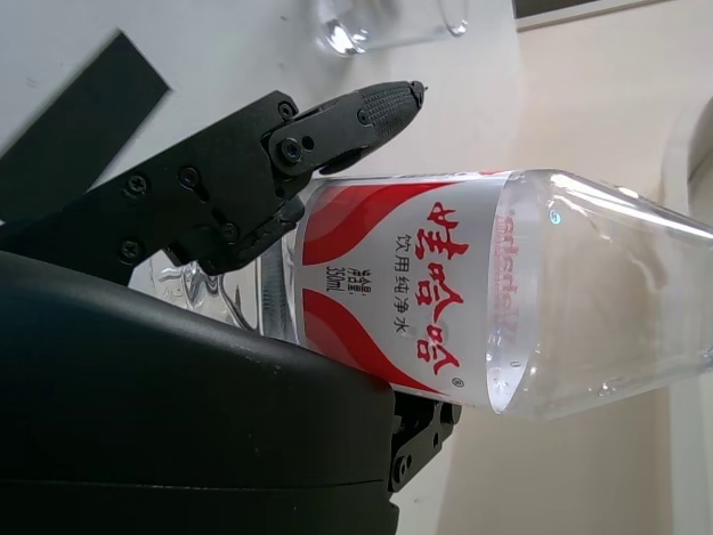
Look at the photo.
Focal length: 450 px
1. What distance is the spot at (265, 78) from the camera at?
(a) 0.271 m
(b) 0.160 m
(a)
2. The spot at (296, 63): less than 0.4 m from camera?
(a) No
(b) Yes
(b)
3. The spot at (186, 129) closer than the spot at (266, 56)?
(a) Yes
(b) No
(a)
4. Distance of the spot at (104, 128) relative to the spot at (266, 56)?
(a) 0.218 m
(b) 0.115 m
(b)
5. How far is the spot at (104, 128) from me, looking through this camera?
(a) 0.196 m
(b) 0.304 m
(a)
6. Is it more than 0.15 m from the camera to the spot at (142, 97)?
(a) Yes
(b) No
(a)
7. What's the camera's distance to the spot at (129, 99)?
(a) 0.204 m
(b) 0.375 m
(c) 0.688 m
(a)
